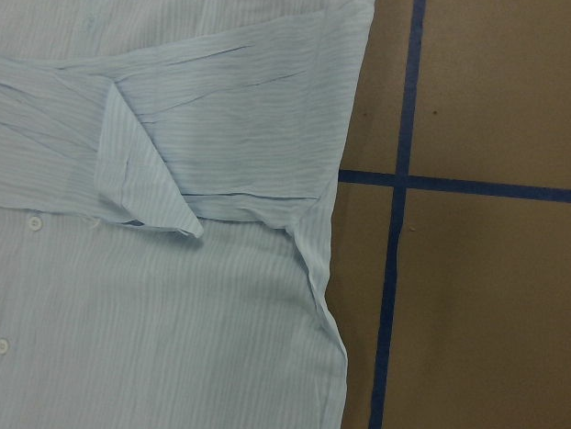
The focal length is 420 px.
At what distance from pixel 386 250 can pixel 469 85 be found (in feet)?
0.477

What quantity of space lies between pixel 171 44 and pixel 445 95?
0.237m

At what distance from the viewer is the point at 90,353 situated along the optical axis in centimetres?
35.5

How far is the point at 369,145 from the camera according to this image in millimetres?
342

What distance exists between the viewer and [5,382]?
1.190ft

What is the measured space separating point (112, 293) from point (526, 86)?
372 millimetres

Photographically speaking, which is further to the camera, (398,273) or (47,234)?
(47,234)

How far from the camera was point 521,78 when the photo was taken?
329 mm

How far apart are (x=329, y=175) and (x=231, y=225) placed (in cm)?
8.9

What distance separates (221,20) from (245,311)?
0.820 ft

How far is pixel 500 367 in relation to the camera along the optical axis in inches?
12.21

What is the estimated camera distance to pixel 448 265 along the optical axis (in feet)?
1.059

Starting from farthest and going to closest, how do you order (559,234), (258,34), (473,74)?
1. (258,34)
2. (473,74)
3. (559,234)

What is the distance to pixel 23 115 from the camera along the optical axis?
0.386 metres

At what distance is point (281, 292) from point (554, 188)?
0.221 metres

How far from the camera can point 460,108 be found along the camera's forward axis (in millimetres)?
334

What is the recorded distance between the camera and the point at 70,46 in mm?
390

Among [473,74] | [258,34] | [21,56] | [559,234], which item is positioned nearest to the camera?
[559,234]

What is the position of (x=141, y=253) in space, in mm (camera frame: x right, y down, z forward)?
(-121, 32, 356)

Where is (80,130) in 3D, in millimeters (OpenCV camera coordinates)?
(-182, -74, 376)

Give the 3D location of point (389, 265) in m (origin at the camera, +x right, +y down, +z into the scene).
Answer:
(0.081, 0.040, 0.329)

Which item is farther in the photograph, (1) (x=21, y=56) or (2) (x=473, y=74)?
(1) (x=21, y=56)
